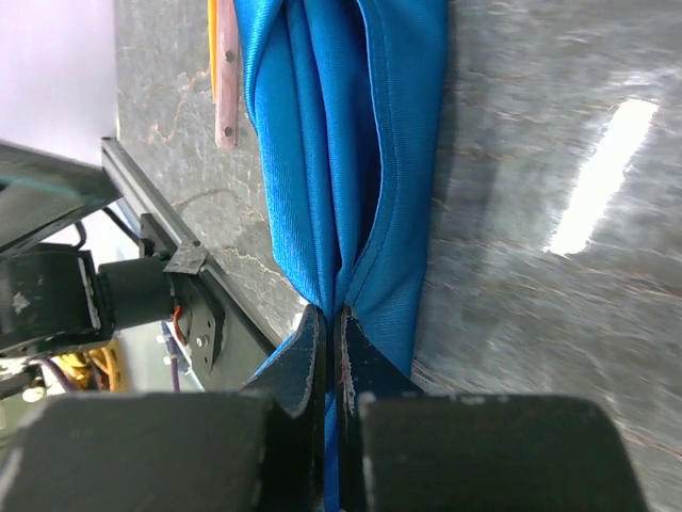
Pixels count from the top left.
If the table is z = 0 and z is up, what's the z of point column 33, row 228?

12.4 cm

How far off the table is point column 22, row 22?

7.9 cm

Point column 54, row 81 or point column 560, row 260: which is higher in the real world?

Point column 54, row 81

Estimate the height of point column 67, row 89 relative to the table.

4.0 cm

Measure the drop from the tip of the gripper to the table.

4.6 cm

